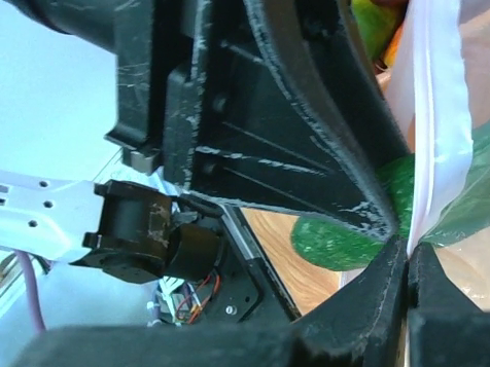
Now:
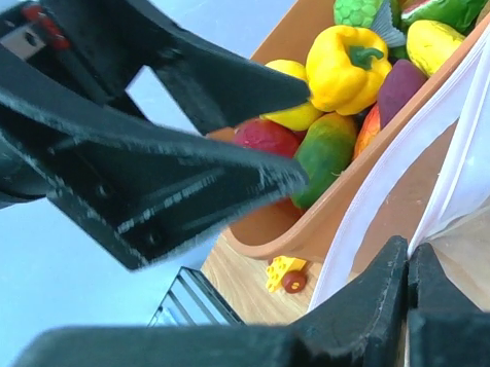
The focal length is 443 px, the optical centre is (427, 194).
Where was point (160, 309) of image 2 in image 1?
hidden
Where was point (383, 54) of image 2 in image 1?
out of view
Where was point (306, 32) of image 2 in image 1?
out of view
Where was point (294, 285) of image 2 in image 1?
hidden
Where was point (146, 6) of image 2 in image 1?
out of view
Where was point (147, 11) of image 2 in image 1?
out of view
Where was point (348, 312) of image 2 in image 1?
on the gripper
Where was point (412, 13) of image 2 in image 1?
out of view
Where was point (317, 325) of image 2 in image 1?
on the gripper
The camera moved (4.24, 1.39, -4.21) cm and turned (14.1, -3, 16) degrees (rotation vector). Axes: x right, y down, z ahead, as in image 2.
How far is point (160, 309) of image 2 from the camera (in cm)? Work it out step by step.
Same point in image 1: hidden, so can't triangulate
Depth ≈ 74.1 cm
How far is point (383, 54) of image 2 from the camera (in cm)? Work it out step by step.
Same point in image 1: out of view, so can't triangulate
Depth ≈ 41.2 cm
